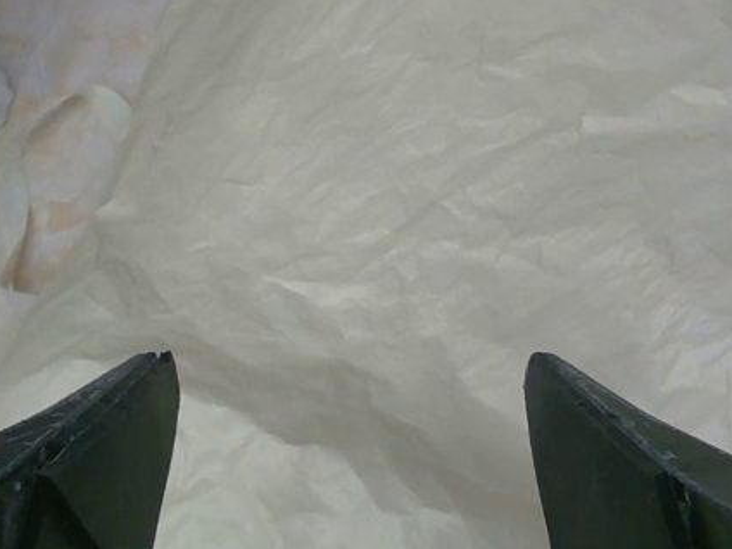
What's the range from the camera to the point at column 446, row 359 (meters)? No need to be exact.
About 0.40 m

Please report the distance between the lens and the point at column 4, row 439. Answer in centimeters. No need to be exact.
About 10 cm

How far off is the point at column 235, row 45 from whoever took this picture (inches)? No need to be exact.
About 21 in

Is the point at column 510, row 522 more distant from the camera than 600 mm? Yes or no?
No

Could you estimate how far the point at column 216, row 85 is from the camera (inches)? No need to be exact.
About 21 in

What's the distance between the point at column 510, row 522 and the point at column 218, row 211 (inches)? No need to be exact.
About 11 in

